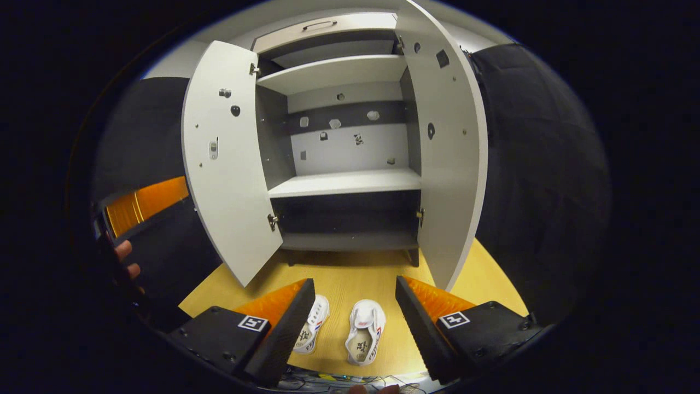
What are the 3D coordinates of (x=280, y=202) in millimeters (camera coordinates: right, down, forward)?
(-245, 6, 582)

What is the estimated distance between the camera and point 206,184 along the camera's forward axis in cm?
27.1

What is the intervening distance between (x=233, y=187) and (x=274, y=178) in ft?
0.727

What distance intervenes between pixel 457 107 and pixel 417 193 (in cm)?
33.7

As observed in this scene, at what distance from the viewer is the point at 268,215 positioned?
1.627 ft

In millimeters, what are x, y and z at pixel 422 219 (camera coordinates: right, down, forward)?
(200, 57, 457)

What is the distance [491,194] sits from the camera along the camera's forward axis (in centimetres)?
86.3

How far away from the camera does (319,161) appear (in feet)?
2.413

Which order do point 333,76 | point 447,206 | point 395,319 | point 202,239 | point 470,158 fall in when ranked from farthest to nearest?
1. point 202,239
2. point 333,76
3. point 395,319
4. point 447,206
5. point 470,158

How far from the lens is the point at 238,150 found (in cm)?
36.8

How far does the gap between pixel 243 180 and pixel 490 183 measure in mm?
1267

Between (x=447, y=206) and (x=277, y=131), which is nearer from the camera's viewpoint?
(x=447, y=206)

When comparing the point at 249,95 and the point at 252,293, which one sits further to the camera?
the point at 252,293

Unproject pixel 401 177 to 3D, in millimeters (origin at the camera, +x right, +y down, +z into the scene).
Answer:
(164, -89, 549)

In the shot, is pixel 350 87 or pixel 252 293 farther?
pixel 350 87

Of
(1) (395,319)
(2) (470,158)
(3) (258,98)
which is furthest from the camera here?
(3) (258,98)

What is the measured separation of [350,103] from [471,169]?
1.996 feet

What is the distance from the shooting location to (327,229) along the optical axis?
62.5 centimetres

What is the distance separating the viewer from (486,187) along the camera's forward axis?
2.955 ft

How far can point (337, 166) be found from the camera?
2.416 ft

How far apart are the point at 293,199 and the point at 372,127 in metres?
0.475

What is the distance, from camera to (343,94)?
1.993 ft

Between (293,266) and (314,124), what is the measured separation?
0.660 metres
